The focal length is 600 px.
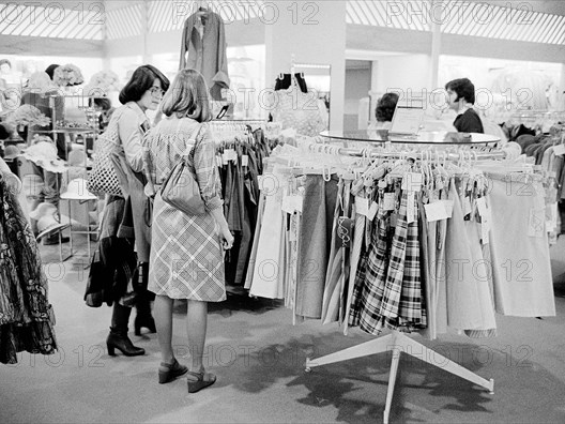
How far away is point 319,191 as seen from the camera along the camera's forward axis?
99.3 inches

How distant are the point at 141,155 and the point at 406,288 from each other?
1.37 meters

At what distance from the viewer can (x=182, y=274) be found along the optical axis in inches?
107

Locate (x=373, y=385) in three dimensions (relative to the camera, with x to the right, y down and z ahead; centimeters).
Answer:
(44, 84, 292)

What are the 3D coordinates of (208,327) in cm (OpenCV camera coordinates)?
(-45, 70, 369)

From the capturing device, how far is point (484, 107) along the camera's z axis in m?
7.88

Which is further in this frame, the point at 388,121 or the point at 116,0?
the point at 116,0

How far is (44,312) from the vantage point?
2.35m

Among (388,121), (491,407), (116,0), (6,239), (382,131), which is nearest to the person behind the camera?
(6,239)

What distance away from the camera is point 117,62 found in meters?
6.44

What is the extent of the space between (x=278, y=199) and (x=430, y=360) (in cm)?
103

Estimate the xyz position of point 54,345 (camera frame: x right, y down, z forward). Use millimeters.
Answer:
(-909, 530, 2398)

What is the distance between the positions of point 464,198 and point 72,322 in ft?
8.23

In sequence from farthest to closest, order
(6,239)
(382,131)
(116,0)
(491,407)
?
1. (116,0)
2. (382,131)
3. (491,407)
4. (6,239)

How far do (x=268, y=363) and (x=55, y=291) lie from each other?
195 cm

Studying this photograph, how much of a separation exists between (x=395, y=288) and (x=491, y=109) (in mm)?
6377

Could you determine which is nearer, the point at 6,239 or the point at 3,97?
the point at 6,239

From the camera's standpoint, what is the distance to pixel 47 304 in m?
2.37

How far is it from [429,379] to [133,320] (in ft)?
6.01

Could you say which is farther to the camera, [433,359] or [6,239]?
[433,359]

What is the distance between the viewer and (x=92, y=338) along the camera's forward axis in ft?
11.3

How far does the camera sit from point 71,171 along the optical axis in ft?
17.6

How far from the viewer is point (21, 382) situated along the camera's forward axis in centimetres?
287
